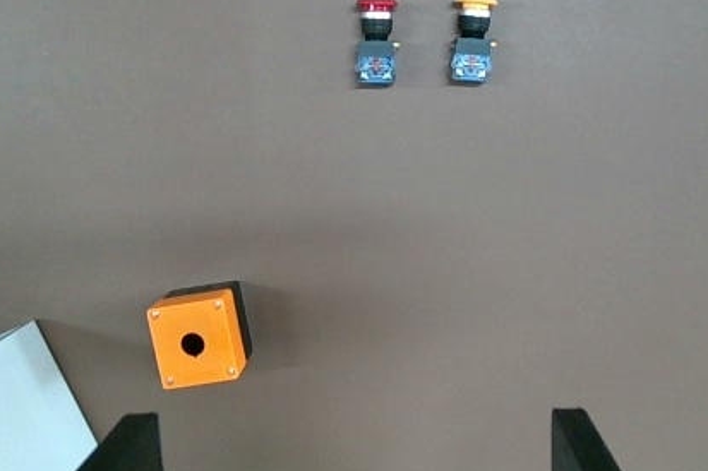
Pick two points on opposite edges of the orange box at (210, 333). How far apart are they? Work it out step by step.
Actual span ≈ 8.4 cm
Edge pixels: (154, 344), (247, 327)
Apparent span = √((247 - 154)² + (344 - 327)²) = 95 px
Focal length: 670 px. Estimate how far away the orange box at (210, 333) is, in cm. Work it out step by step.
Distance = focal length · actual span / apparent span = 670 · 8.4 / 95 = 59.2 cm
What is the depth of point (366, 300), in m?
0.655
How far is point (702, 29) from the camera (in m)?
0.623
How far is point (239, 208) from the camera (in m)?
0.645
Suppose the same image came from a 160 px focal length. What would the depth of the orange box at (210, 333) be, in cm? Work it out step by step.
Distance = focal length · actual span / apparent span = 160 · 8.4 / 95 = 14.1 cm
